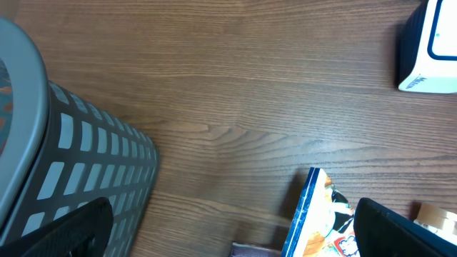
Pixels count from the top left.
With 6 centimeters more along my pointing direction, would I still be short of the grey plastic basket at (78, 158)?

Yes

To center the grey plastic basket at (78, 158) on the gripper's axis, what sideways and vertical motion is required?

12.0 centimeters left, 3.0 centimeters down

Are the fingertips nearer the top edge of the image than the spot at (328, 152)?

No

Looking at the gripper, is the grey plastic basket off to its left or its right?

Left

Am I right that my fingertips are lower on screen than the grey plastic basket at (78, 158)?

Yes

